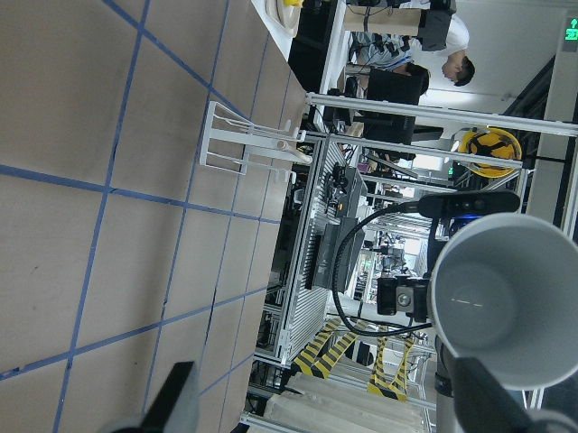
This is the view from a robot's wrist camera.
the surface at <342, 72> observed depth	248 cm
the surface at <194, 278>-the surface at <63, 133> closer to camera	the surface at <63, 133>
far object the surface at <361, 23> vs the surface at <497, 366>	the surface at <361, 23>
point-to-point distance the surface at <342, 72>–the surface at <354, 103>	105 cm
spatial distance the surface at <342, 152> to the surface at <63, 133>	217 cm
